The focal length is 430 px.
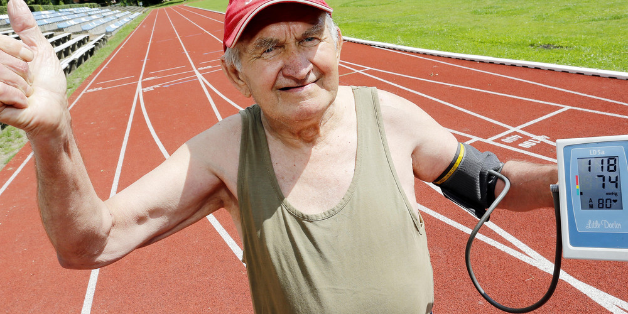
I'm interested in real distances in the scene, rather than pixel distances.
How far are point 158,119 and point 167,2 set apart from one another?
226 feet

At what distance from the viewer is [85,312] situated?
3.61 meters

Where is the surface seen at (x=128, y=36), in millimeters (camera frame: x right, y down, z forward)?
(-10851, -7072, 25426)

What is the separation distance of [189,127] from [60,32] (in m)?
20.8

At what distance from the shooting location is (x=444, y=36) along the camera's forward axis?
40.1 feet

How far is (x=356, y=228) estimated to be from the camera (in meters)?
1.22

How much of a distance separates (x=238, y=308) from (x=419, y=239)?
97.4 inches

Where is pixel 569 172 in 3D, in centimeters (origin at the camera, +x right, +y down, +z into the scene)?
(75, 4, 127)

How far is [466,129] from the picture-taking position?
19.5 ft

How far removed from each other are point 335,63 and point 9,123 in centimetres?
87

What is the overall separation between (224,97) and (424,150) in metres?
8.34

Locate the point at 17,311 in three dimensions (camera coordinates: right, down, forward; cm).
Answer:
(-252, 131, 373)

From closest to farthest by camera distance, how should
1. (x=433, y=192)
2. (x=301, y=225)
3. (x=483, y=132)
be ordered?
(x=301, y=225) < (x=433, y=192) < (x=483, y=132)

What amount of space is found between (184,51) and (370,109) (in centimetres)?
1693

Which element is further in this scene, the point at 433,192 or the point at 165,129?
the point at 165,129

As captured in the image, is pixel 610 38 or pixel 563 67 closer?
pixel 563 67

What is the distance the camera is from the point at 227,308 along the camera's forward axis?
3.41 metres

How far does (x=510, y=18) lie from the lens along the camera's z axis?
13.3 metres

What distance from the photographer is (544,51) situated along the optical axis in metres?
9.09

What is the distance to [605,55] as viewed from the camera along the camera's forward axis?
8.20 meters

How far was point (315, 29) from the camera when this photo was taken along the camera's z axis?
4.30 ft

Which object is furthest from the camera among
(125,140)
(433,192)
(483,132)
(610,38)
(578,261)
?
(610,38)
